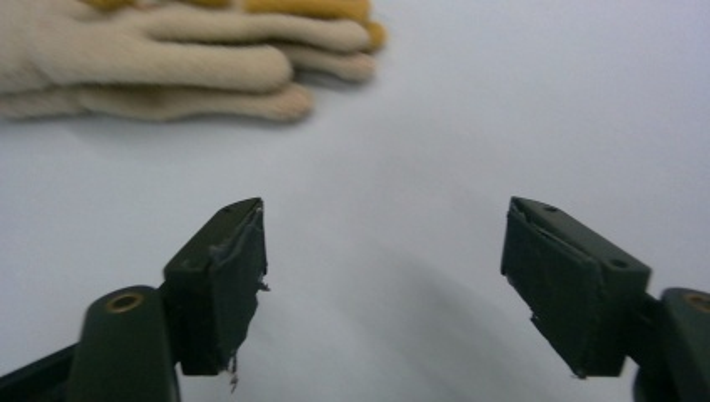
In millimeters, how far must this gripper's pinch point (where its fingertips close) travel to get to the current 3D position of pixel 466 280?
46

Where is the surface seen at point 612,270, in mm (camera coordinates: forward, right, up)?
(64, 45, -12)

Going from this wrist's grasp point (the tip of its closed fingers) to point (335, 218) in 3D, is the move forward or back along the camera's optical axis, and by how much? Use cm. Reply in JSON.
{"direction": "forward", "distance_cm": 3.7}

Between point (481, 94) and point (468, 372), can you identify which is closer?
point (468, 372)

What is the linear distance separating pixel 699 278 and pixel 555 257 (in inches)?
4.07

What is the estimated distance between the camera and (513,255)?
92mm

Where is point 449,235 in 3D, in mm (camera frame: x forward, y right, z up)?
(144, 38, -14)

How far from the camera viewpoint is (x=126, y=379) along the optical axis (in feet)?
0.16

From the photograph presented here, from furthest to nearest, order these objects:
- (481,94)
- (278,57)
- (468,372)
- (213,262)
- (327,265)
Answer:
(481,94)
(278,57)
(327,265)
(468,372)
(213,262)

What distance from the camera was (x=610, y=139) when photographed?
16.7 centimetres

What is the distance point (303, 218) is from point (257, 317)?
4.2 cm

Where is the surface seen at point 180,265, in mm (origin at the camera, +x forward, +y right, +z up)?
(65, -31, -12)

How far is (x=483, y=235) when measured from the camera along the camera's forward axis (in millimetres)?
144

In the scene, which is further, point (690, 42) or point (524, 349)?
point (690, 42)

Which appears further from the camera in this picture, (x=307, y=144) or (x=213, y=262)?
(x=307, y=144)

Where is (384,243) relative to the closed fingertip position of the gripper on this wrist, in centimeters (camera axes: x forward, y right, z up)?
(3.1, 0.3, -1.0)

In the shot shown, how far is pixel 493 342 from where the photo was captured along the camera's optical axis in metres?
0.12

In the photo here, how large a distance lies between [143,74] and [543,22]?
0.22m

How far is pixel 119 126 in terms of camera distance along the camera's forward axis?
18.1cm

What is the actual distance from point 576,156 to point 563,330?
0.375 feet

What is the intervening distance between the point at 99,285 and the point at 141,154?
6.3cm

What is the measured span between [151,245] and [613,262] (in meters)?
0.15

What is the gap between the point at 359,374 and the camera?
0.395 ft

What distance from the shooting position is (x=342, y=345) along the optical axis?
0.12 m

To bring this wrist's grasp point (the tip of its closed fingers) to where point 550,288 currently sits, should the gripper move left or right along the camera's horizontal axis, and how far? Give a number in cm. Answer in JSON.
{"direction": "right", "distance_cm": 3.3}

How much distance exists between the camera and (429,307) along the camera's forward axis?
0.13 metres

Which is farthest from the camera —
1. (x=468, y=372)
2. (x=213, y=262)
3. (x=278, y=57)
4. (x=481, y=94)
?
(x=481, y=94)
